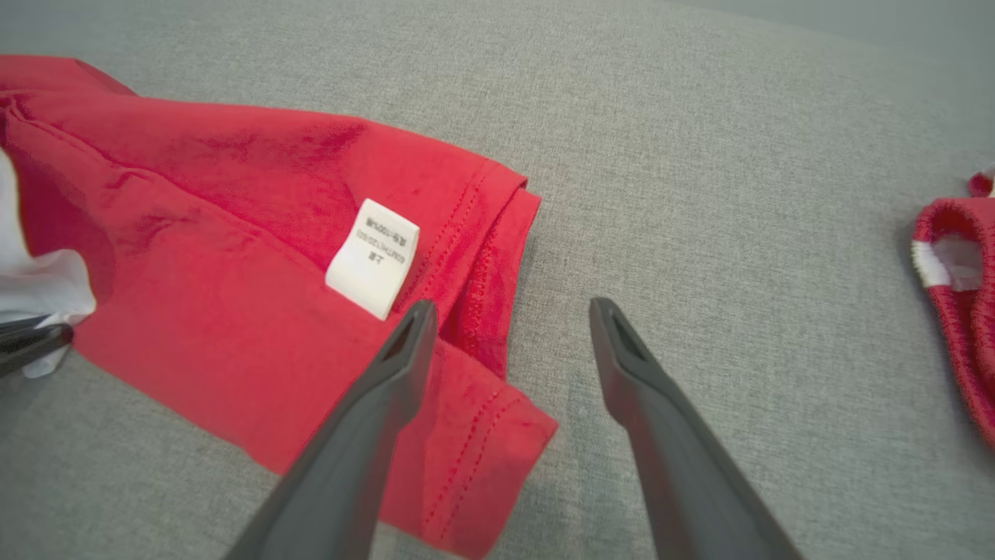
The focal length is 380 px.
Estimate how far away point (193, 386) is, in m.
0.13
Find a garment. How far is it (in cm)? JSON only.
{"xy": [198, 195], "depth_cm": 15.7}
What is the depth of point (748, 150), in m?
0.20
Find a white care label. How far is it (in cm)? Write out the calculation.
Pixel: (371, 263)
Edges: (352, 301), (398, 215)
Size in pixels = sqrt((398 - 352)**2 + (301 - 215)**2) = 98 px
Physical size ~ 3.2 cm
Depth = focal length * physical size / size in pixels = 380 * 3.2 / 98 = 12.4 cm
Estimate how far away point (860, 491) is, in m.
0.14
